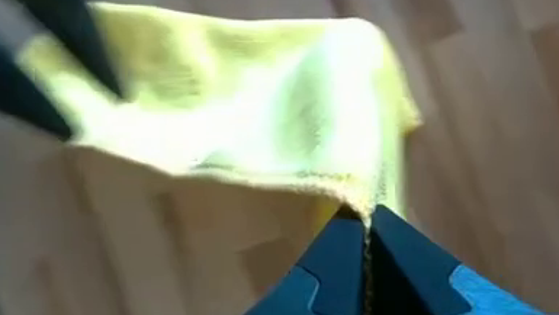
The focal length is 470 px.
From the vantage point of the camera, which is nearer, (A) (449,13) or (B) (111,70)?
(B) (111,70)

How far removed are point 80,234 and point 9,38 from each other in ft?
0.529

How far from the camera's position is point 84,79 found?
21.0cm

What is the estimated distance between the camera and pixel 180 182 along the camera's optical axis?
14.30 inches

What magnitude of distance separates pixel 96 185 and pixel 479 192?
28.9cm

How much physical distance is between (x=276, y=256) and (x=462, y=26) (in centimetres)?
22.4

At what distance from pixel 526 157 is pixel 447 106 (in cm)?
7.0

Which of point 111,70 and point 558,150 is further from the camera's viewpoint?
point 558,150

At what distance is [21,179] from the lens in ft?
1.227

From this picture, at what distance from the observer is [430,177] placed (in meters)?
0.345

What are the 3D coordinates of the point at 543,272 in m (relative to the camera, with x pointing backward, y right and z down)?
(-0.335, 0.197, 0.085)

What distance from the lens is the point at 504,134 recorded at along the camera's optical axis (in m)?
0.341

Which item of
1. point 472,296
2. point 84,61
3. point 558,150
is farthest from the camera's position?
point 558,150

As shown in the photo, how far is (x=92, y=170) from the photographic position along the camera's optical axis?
36.9 centimetres

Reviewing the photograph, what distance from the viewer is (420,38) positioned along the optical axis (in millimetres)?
349

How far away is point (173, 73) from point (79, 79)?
0.041 meters

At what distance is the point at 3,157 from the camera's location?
37.6cm

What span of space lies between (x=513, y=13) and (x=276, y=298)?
355mm

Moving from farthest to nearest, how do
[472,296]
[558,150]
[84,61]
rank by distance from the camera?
[558,150], [84,61], [472,296]

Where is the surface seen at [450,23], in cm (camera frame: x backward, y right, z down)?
(-34.7, 13.1, -10.2)

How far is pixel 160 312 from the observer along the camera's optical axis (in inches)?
14.21

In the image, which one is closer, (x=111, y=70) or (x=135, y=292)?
(x=111, y=70)

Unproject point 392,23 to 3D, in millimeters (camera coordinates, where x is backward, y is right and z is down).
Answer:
(-352, 87, -102)
